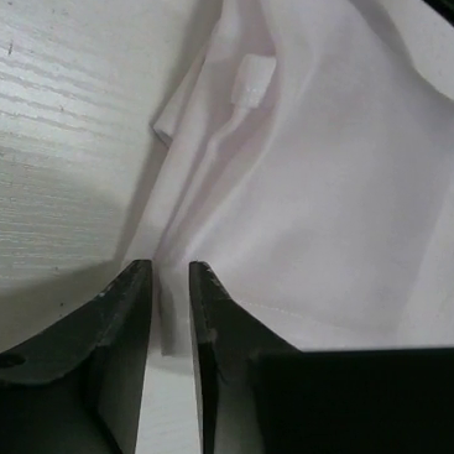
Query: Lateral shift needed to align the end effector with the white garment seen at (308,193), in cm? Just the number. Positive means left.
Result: -5.8
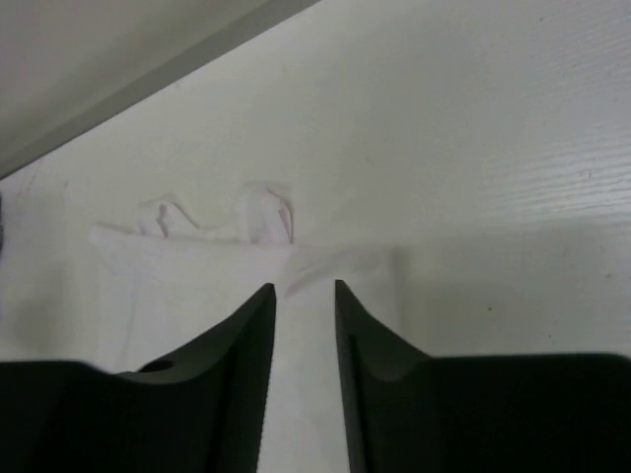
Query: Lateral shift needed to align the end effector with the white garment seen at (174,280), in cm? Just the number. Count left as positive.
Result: 11.8
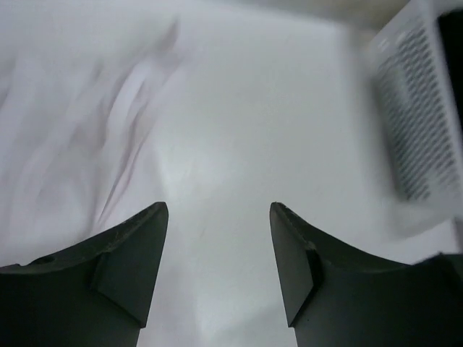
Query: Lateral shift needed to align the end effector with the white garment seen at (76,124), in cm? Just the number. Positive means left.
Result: 12.0
